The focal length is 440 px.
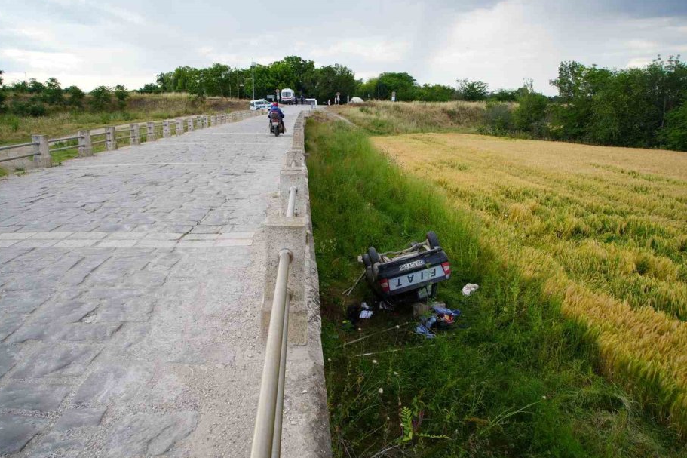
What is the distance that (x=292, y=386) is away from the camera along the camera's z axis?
9.67 ft

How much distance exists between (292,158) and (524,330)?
3.49m

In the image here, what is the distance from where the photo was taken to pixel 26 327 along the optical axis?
3737 mm

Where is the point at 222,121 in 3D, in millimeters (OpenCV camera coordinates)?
(-9003, -7935, 32603)

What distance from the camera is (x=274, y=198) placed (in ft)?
26.2

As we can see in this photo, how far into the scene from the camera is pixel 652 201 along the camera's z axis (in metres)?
12.4

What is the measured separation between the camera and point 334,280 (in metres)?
6.40

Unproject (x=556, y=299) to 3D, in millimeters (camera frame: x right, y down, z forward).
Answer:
(2633, 869, 5452)

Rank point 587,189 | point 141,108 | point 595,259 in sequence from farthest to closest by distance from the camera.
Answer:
point 141,108 → point 587,189 → point 595,259

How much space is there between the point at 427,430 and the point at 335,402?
829 millimetres

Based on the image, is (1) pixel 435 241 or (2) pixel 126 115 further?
(2) pixel 126 115

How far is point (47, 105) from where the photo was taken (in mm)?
56681

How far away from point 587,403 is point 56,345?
453cm

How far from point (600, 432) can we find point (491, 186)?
10.8 metres

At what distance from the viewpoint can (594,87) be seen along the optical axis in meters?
48.8

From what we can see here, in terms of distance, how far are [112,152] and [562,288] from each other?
1526 cm

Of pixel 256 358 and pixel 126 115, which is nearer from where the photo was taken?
pixel 256 358

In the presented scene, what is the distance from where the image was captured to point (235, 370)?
3192 mm

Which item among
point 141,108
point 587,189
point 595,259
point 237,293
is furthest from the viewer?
point 141,108

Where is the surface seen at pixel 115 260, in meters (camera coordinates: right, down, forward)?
(-2.71, 0.38, 5.20)

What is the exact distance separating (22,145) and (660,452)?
12.6 meters

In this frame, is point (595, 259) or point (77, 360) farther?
point (595, 259)

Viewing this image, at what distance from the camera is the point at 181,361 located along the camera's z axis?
3291mm
